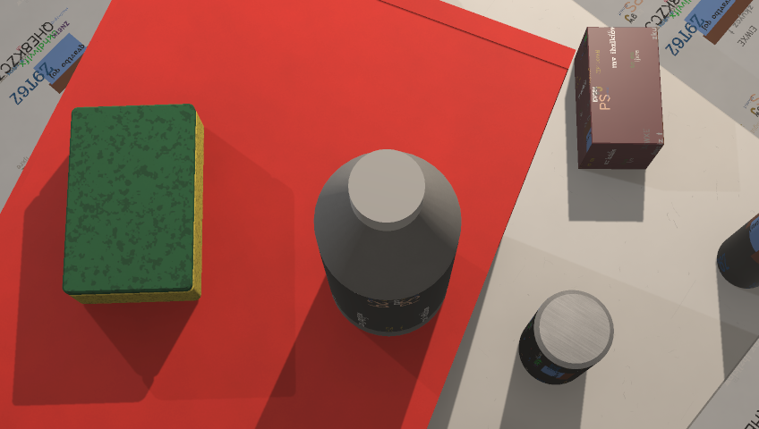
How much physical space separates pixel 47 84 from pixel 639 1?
1.007 metres

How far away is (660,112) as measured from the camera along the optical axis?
977mm

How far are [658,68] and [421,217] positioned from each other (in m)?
0.619

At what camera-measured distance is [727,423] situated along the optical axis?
162.2cm

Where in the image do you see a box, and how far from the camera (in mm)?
(618, 98), 981 mm

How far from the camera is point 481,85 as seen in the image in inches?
23.98

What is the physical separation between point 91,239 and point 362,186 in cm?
20.1

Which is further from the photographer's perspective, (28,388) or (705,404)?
(705,404)

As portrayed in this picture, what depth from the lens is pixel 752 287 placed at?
0.999 metres

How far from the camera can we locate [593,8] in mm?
1810

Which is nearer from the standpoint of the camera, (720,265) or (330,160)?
(330,160)

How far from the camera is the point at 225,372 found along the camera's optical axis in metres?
0.567

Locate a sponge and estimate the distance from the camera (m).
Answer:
[134, 205], 0.559 m

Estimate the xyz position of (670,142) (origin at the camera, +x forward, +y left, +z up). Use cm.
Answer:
(104.9, -28.6, 7.1)

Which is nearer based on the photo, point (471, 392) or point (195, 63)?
point (195, 63)

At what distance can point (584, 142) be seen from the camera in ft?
3.317

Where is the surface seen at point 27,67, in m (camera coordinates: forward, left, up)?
(1.795, 0.592, 0.248)

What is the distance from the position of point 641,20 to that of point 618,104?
0.883 metres

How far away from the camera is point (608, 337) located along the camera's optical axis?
2.874 feet
